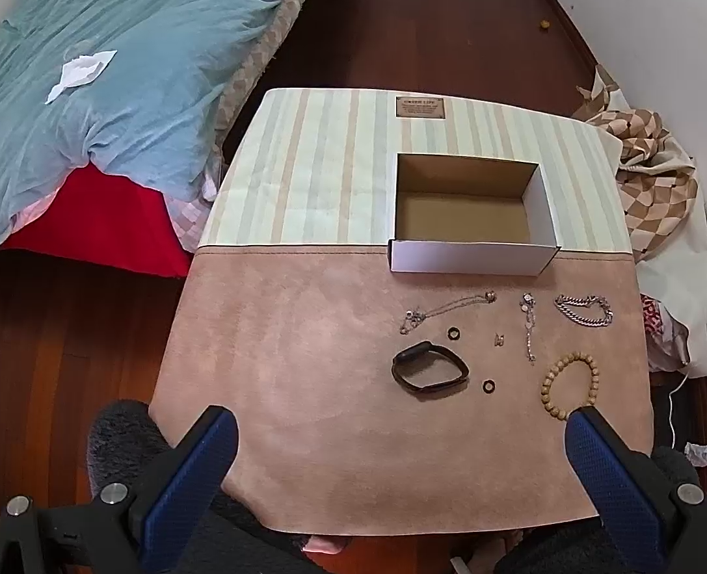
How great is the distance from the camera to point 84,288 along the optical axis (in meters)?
0.988

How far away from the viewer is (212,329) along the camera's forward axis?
1.434ft

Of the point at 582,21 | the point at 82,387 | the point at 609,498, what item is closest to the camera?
the point at 609,498

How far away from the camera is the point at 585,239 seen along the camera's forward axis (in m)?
0.455

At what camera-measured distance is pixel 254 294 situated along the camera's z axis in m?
0.452

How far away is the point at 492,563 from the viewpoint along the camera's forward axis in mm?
566

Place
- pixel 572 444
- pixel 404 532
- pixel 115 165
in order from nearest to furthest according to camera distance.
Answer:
pixel 572 444
pixel 404 532
pixel 115 165

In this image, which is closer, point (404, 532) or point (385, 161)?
point (404, 532)

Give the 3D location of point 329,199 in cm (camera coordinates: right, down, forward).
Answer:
(-3.2, -11.1, 50.1)

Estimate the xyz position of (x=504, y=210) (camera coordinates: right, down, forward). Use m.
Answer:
(0.190, -0.099, 0.477)

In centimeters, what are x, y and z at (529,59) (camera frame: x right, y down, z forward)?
(69.0, -93.9, 132.1)

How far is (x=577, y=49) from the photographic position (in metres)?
1.341

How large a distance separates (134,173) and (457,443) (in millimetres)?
536

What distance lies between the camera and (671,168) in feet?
2.294

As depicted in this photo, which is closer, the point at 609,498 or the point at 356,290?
the point at 609,498

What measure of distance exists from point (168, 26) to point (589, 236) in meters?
0.708

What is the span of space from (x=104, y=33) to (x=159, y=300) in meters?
0.671

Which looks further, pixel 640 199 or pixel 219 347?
pixel 640 199

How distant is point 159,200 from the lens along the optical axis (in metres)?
0.579

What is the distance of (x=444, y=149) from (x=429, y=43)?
45.68 inches

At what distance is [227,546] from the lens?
29.9cm

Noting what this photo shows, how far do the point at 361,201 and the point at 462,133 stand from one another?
0.193 meters

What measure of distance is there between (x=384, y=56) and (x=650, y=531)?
5.191 feet
